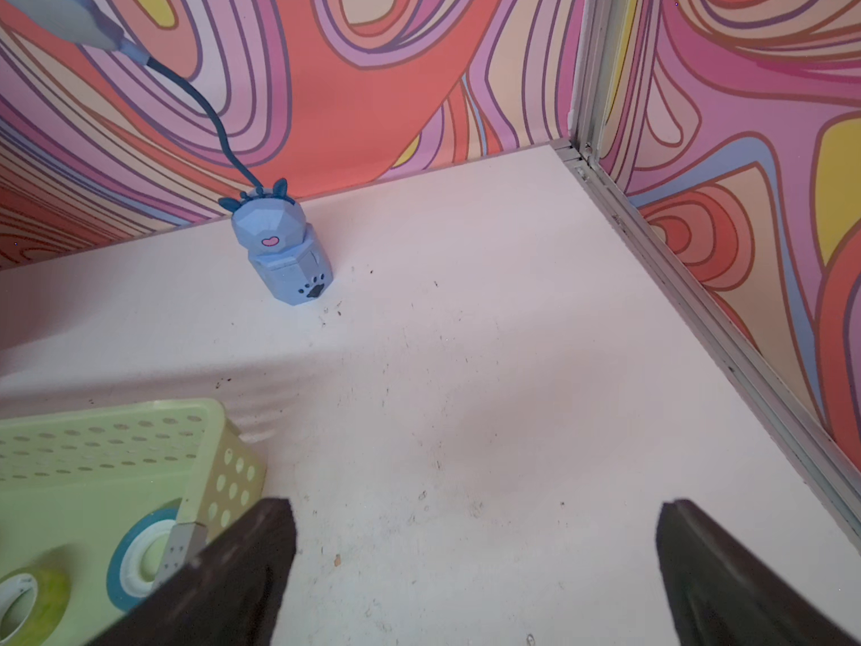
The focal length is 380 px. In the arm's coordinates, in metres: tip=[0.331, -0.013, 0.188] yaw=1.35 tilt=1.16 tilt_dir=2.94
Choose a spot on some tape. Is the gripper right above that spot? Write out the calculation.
Tape: pixel (44, 583)
Spot straight below the gripper: (494, 598)
Gap right in the image ≈ -0.282 m
Gap up in the image ≈ 0.003 m
Image right, in the arm's axes = (cos(yaw), sin(yaw)) = (cos(1.35), sin(1.35)) = (0.219, 0.976)
Image up, in the arm's axes = (-sin(yaw), cos(yaw)) = (-0.976, 0.219)
Move = gap right * image right + gap up * image up = -0.282 * (0.219, 0.976) + 0.003 * (-0.976, 0.219) = (-0.065, -0.275) m
New position = tip + move = (0.331, -0.013) + (-0.065, -0.275) = (0.266, -0.288) m
Length of the move = sqrt((-0.065)^2 + (-0.275)^2) = 0.283 m
Lined up (within 0.02 m)? 0.283 >= 0.02, so no
